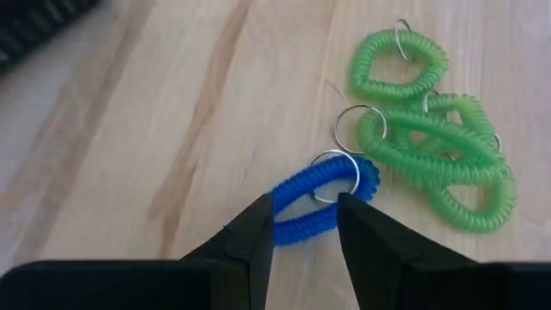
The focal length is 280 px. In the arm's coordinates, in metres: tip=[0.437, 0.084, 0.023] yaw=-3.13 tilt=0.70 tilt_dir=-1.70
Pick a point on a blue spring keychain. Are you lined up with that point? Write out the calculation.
Blue spring keychain: pixel (299, 227)
Where the gripper would land if lowered straight down: (294, 210)
Error right in the picture: about 0.001 m
Error up in the picture: about -0.008 m
Picture right, in the arm's axes = (cos(yaw), sin(yaw)) = (cos(-3.13), sin(-3.13)) = (-1.000, -0.012)
Picture up, in the arm's axes = (-sin(yaw), cos(yaw)) = (0.012, -1.000)
Move = error right * picture right + error up * picture up = 0.001 * (-1.000, -0.012) + (-0.008) * (0.012, -1.000) = (-0.001, 0.008) m
Target = tip + move = (0.437, 0.084) + (-0.001, 0.008) = (0.436, 0.092) m
Length of the move = sqrt((-0.001)^2 + 0.008^2) = 0.008 m
Lined up (within 0.02 m)? 0.008 < 0.02, so yes
